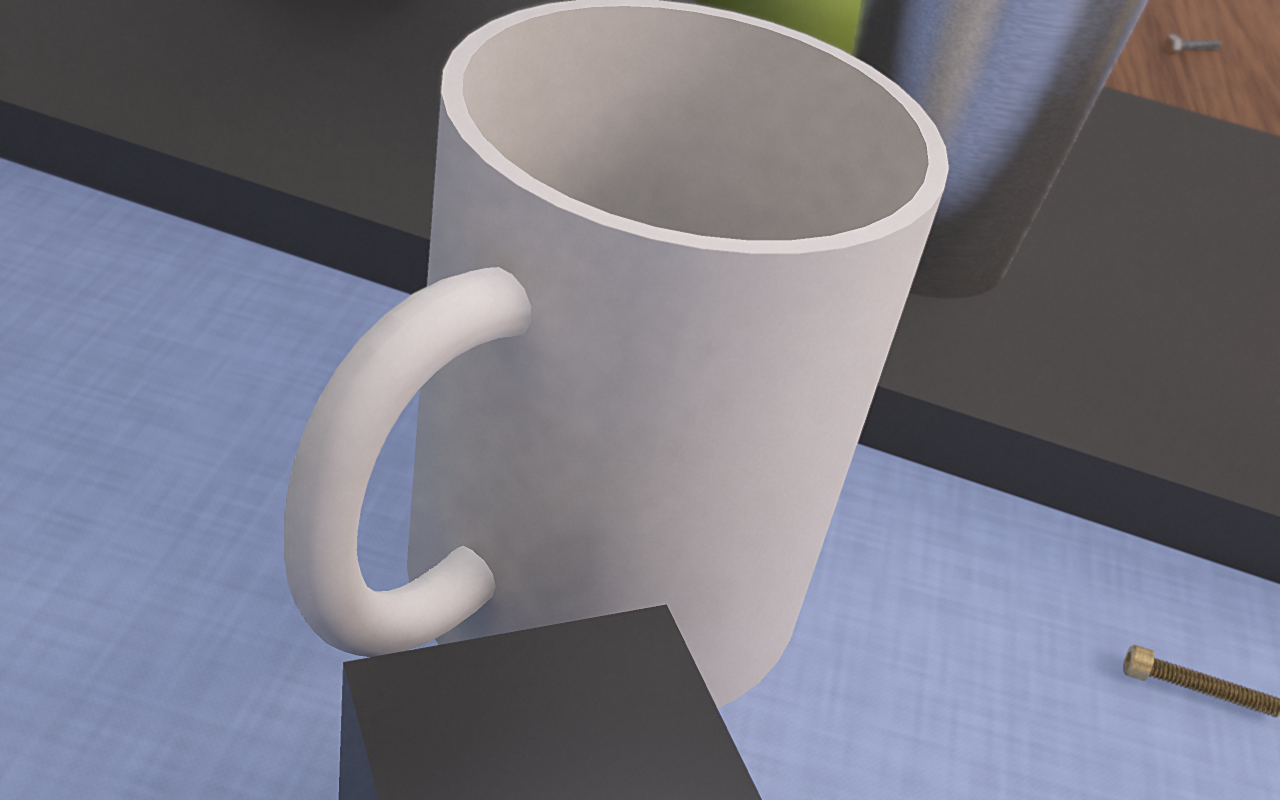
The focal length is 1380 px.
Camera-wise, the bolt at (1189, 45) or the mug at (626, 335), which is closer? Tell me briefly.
The mug is nearer the lens.
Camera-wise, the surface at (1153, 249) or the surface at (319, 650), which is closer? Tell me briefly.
The surface at (319, 650) is nearer the lens.
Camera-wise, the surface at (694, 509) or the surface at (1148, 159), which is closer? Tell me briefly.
The surface at (694, 509) is nearer the lens.
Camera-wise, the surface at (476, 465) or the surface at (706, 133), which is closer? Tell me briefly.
The surface at (476, 465) is nearer the lens.
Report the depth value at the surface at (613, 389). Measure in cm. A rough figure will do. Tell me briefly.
Its depth is about 19 cm.
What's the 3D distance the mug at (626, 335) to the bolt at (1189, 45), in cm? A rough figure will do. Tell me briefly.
It comes to 40 cm.
